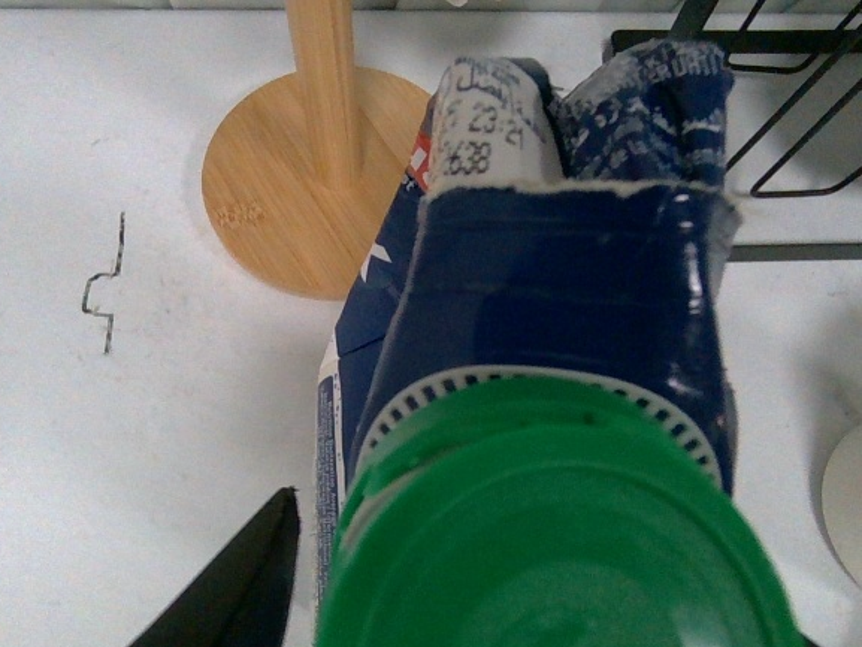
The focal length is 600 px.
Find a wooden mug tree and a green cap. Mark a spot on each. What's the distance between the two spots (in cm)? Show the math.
Wooden mug tree: at (286, 135), depth ≈ 27.1 cm
Green cap: at (541, 561), depth ≈ 5.5 cm
Gap in the image plane ≈ 13.7 cm
Depth gap = 27.1 − 5.5 = 21.6 cm
Straight-line distance = √(gap in the image plane² + depth gap²) = √(13.7² + 21.6²) = 25.6 cm
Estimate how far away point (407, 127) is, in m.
0.273
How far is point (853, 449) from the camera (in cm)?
23.5
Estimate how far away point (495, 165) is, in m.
0.068
